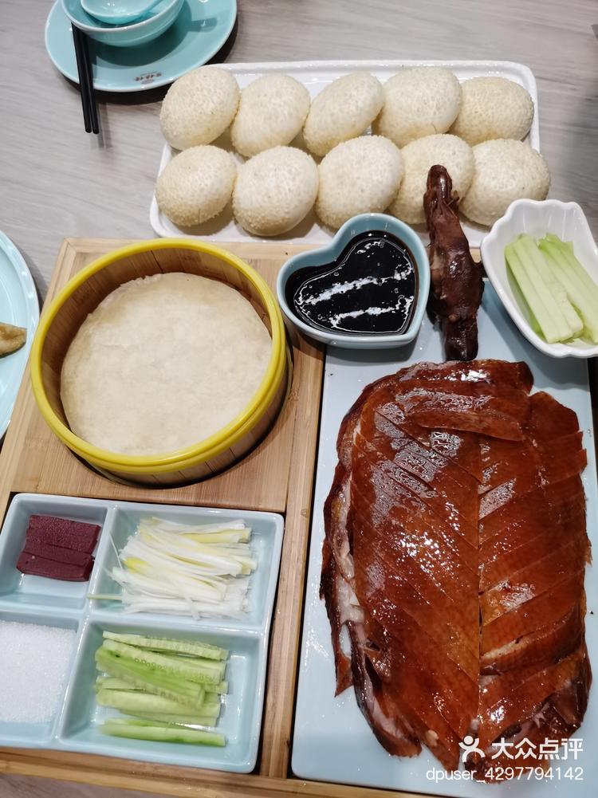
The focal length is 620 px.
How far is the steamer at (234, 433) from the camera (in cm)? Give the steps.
Opposite edges: (29, 362), (290, 362)
Actual size ≈ 18.9 cm
Size in pixels = 290 - 29 = 261 px
Depth = focal length · actual size / size in pixels = 620 · 18.9 / 261 = 44.9 cm
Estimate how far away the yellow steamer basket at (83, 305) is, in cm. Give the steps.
Opposite edges: (29, 358), (291, 360)
Actual size ≈ 18.9 cm
Size in pixels = √((291 - 29)² + (360 - 358)²) = 262 px
Depth = focal length · actual size / size in pixels = 620 · 18.9 / 262 = 44.7 cm
